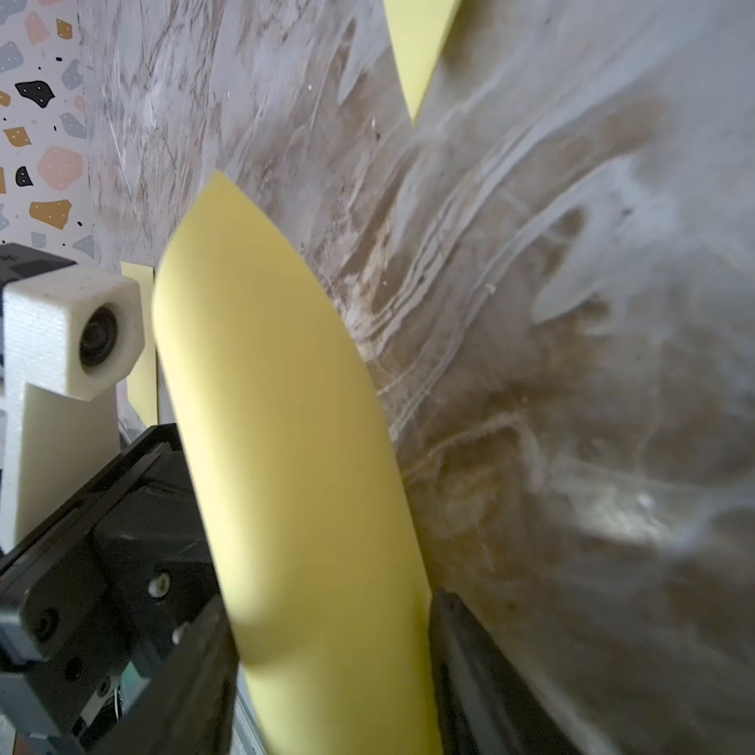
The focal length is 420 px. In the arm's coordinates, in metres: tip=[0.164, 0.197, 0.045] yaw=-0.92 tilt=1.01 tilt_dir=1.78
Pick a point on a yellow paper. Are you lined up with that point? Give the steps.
Yellow paper: pixel (418, 64)
Going straight down, the gripper lands at: (445, 568)
Error right in the image ≈ 0.004 m
Error up in the image ≈ 0.114 m
Image right, in the arm's axes = (cos(yaw), sin(yaw)) = (cos(-0.92), sin(-0.92)) = (0.606, -0.796)
Image up, in the arm's axes = (-sin(yaw), cos(yaw)) = (0.796, 0.606)
Move = error right × image right + error up × image up = 0.004 × (0.606, -0.796) + 0.114 × (0.796, 0.606) = (0.093, 0.066) m
Goal = tip + move = (0.164, 0.197) + (0.093, 0.066) = (0.257, 0.263) m
Distance to move = √(0.093² + 0.066²) = 0.114 m
Lined up (within 0.02 m)? 0.114 ≥ 0.02, so no
